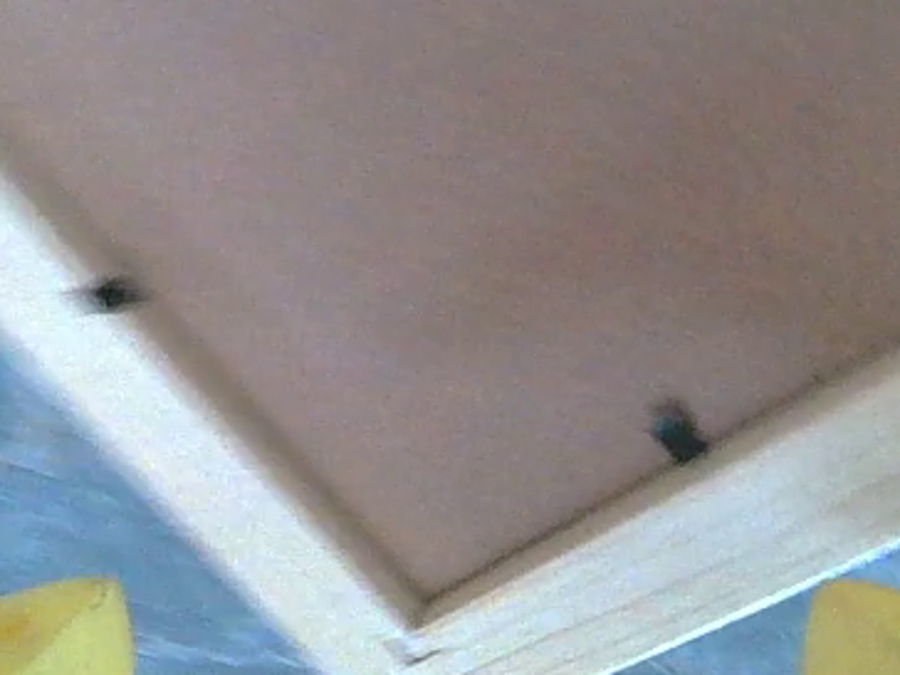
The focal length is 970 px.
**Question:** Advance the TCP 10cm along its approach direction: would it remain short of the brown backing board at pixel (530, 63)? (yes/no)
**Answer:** no

